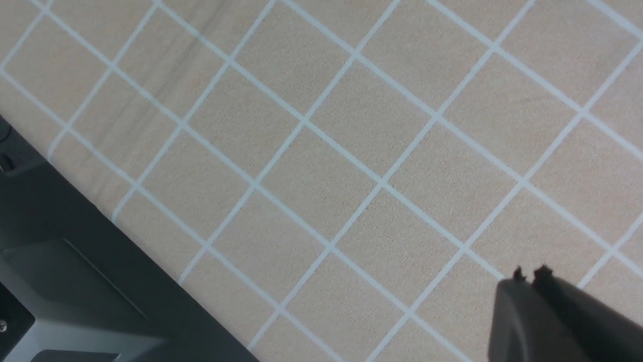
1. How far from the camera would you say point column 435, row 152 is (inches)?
around 10.7 inches
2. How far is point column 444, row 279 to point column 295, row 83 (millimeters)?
around 118 millimeters
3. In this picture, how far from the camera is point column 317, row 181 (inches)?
around 11.1 inches
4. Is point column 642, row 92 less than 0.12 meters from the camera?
no
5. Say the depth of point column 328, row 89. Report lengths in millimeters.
around 280 millimeters
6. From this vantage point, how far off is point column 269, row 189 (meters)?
around 0.287 meters
